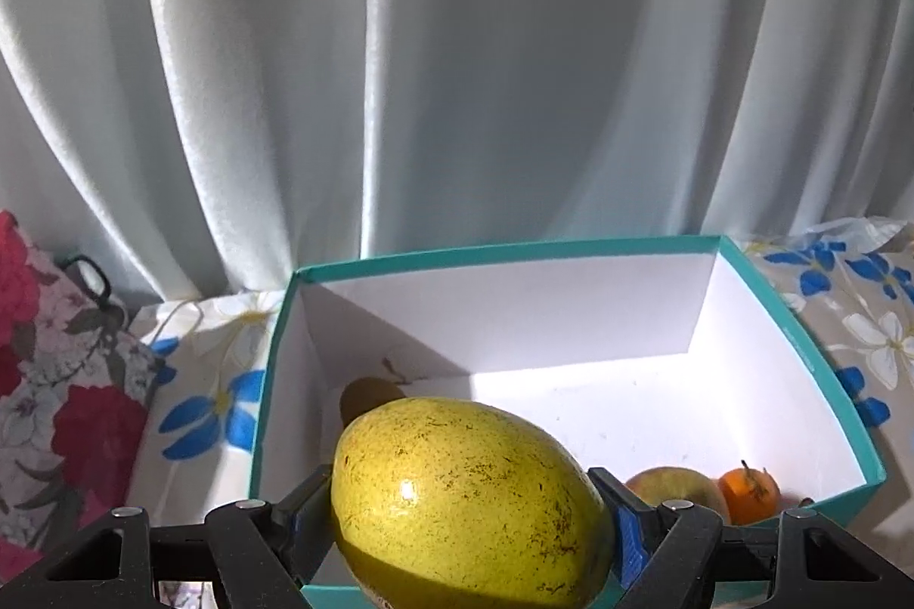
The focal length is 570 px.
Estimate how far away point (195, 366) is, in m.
0.431
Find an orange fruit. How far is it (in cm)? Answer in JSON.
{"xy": [751, 494], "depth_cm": 28.4}
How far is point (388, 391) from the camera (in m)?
0.360
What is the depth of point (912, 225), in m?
0.514
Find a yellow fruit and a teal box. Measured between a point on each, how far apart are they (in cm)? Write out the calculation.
Yellow fruit: at (466, 521), depth ≈ 10.0 cm
Teal box: at (650, 350), depth ≈ 41.4 cm
Gap in the image plane ≈ 14.6 cm
Depth gap = 41.4 - 10.0 = 31.4 cm
Straight-line distance = sqrt(gap in the image plane^2 + depth gap^2) = sqrt(14.6^2 + 31.4^2) = 34.6 cm
